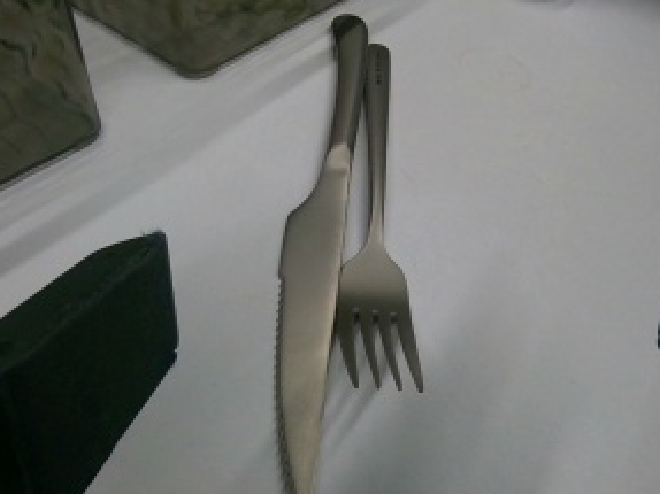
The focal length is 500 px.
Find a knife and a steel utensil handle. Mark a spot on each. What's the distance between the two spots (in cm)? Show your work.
Knife: pixel (316, 221), depth ~ 18.0 cm
Steel utensil handle: pixel (350, 31), depth ~ 25.8 cm
Difference across the image ~ 9.9 cm
Depth difference = 25.8 - 18.0 = 7.8 cm
Distance = sqrt(difference across the image**2 + depth difference**2) = sqrt(9.9**2 + 7.8**2) = 12.6 cm
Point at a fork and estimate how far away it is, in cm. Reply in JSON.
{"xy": [373, 292], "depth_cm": 16.5}
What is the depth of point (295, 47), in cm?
25.1
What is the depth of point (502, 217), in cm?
20.1
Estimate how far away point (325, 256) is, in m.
0.171
